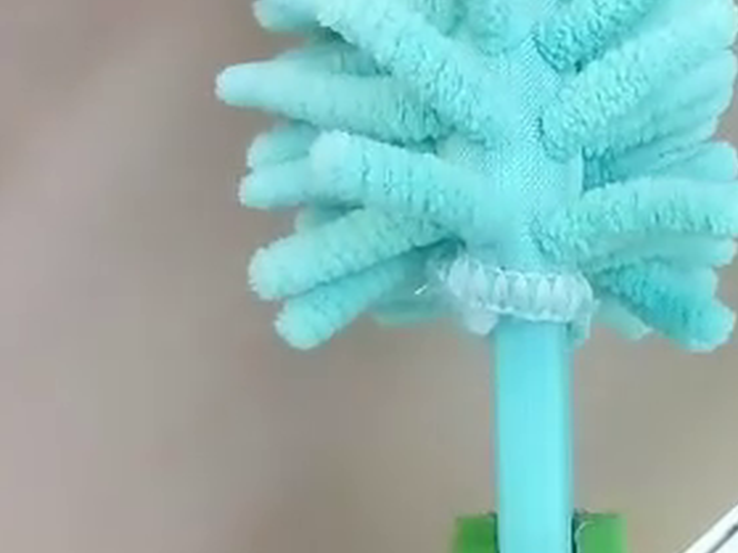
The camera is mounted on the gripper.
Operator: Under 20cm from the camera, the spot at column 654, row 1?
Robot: yes
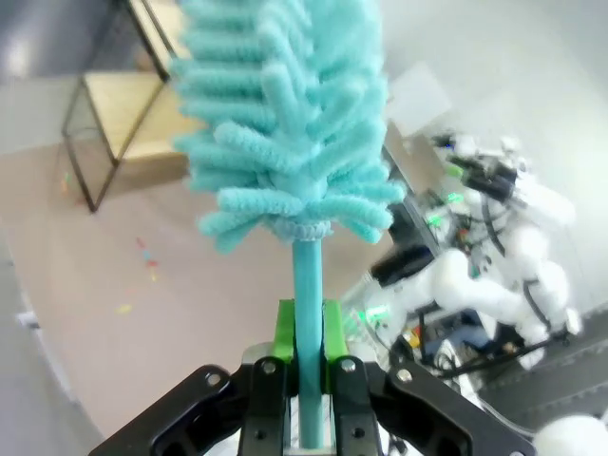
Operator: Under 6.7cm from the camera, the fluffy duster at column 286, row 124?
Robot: no
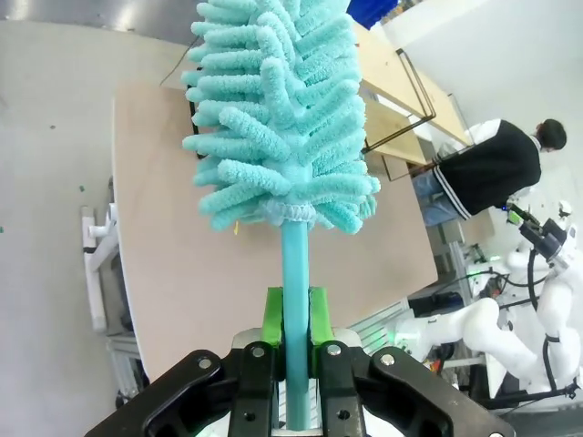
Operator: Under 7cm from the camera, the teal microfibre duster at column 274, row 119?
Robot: no
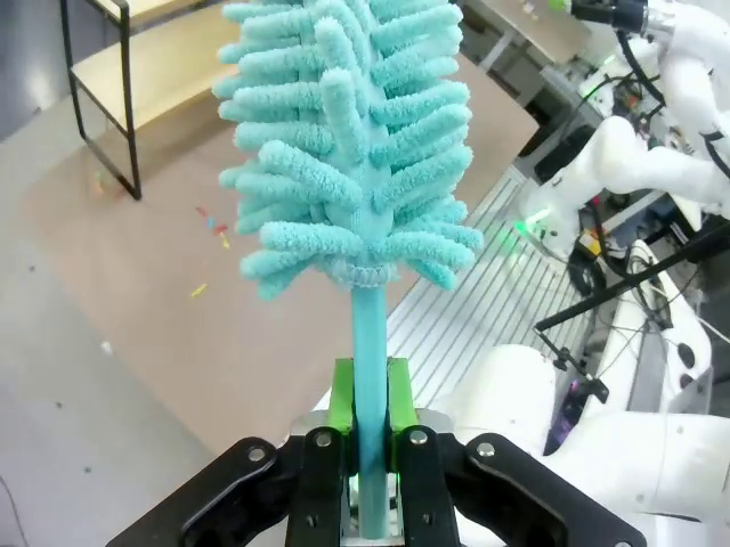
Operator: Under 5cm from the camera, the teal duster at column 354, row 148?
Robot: no
